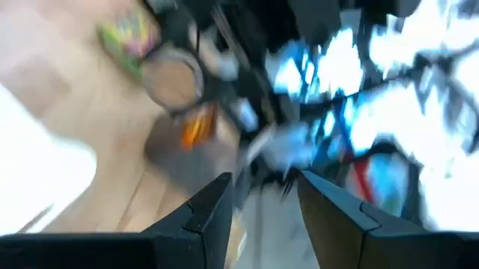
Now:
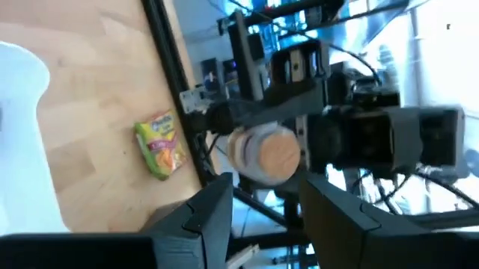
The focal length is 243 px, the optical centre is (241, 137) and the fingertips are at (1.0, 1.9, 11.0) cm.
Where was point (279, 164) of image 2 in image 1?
out of view
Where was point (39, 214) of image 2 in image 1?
[30, 144]
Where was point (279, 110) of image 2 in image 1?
out of view
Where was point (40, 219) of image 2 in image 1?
[34, 149]
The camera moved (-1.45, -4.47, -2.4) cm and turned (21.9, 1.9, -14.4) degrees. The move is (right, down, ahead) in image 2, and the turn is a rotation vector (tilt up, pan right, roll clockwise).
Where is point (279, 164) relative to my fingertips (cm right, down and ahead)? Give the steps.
In image 1: out of view, so can't triangulate
Depth ≈ 15.9 cm
Right of the camera = (x - centre x) · depth / focal length = (279 - 241) · 15.9 / 243 = 2.5 cm
Down from the camera = (y - centre y) · depth / focal length = (164 - 137) · 15.9 / 243 = 1.8 cm
From the fingertips = (right, down, depth) - fingertips = (2.5, 1.8, 15.9) - (1.0, 1.9, 11.0) = (1.5, -0.1, 4.9) cm
Between the fingers? no
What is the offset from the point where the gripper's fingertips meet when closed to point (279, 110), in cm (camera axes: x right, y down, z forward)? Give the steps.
In image 1: out of view, so can't triangulate
Depth ≈ 19.4 cm
Right of the camera = (x - centre x) · depth / focal length = (279 - 241) · 19.4 / 243 = 3.0 cm
Down from the camera = (y - centre y) · depth / focal length = (110 - 137) · 19.4 / 243 = -2.2 cm
From the fingertips = (right, down, depth) - fingertips = (3.0, -2.2, 19.4) - (1.0, 1.9, 11.0) = (2.0, -4.1, 8.4) cm
Between the fingers? no
